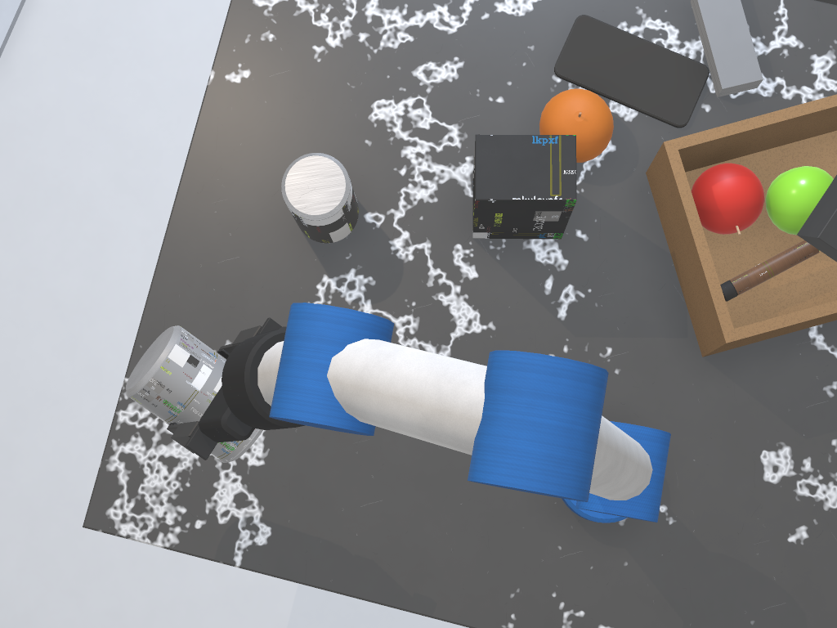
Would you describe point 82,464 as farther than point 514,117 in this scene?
Yes

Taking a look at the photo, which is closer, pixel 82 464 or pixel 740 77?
pixel 740 77

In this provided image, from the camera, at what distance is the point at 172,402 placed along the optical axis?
1113mm

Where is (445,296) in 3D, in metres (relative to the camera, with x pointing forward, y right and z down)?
(1.370, 0.028, -0.018)

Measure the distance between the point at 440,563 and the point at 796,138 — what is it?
22.26 inches

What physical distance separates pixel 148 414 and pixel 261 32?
1.380ft

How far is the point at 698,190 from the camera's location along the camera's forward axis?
4.333 ft

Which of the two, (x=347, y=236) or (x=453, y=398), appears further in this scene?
(x=347, y=236)

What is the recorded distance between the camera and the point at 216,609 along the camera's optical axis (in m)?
2.058

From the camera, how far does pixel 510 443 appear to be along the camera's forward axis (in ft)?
2.494

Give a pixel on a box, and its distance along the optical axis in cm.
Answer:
[523, 186], 120.2 cm

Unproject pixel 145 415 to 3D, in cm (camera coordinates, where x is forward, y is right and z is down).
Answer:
(136.1, -27.9, 10.4)

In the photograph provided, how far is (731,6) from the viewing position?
137.5cm

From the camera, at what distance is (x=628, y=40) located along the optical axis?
4.575ft

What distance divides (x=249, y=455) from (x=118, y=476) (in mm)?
135

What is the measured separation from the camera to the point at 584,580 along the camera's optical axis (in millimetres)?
1326

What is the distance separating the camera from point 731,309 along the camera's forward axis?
1.357 m

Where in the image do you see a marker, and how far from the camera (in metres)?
(767, 269), 1.316 metres

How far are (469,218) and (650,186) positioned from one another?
0.190m
